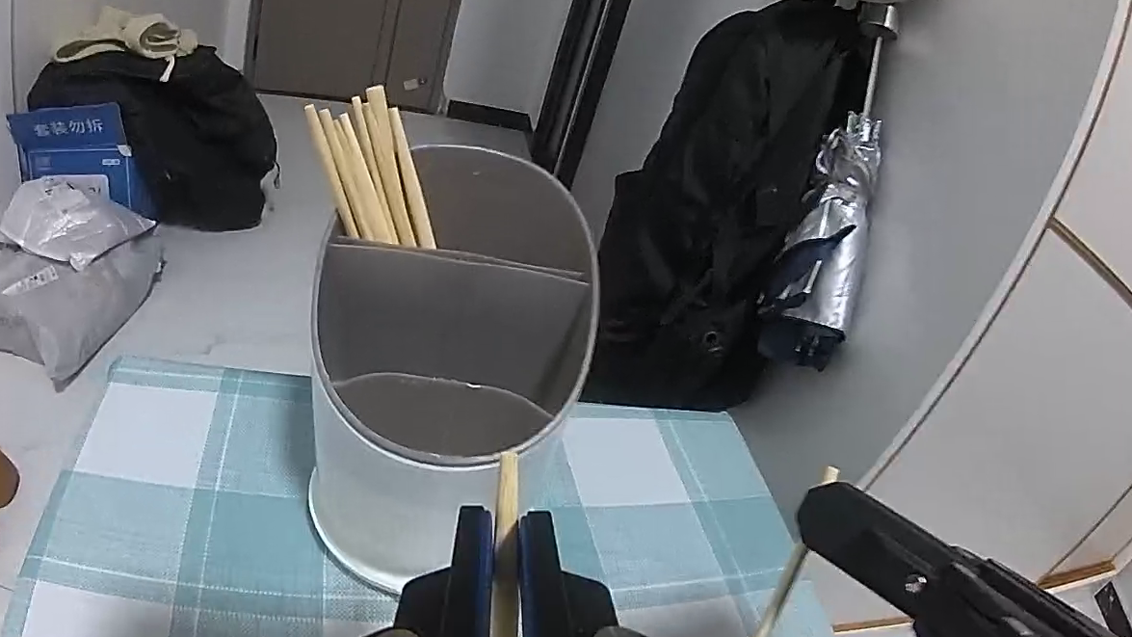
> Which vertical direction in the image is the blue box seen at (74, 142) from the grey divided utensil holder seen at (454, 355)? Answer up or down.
Up
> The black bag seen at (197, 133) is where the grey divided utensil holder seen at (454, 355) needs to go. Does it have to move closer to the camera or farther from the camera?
Farther
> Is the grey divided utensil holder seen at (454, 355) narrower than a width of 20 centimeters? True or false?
True
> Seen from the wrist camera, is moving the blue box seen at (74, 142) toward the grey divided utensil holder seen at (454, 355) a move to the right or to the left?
Right
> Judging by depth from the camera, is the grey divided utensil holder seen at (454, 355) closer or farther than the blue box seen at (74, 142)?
Closer
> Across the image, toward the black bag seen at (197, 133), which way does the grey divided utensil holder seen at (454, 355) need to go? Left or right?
Left
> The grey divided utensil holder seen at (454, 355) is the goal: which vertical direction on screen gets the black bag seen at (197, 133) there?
Down
